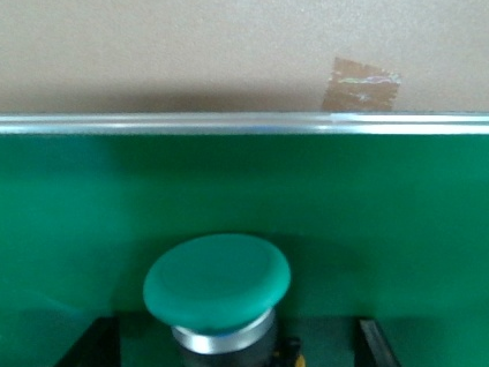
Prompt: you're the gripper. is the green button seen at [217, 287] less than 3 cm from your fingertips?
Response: nope

